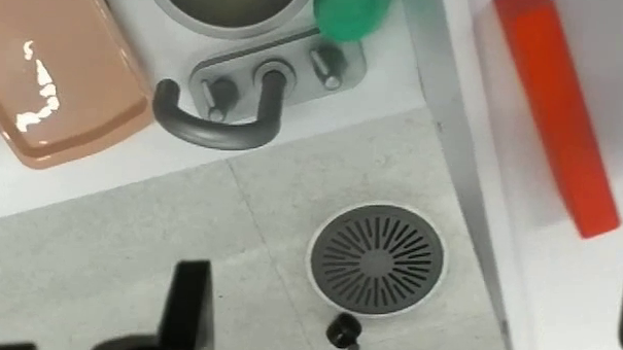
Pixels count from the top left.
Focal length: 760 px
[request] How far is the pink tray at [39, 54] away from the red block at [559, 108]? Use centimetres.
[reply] about 52.6 cm
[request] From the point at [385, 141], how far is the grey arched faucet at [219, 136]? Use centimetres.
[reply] about 70.3 cm
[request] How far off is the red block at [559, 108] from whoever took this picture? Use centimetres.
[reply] about 26.0 cm
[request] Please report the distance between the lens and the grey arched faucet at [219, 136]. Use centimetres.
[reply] about 53.0 cm
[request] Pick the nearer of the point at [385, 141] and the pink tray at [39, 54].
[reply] the pink tray at [39, 54]
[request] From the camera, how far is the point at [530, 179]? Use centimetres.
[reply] about 30.1 cm
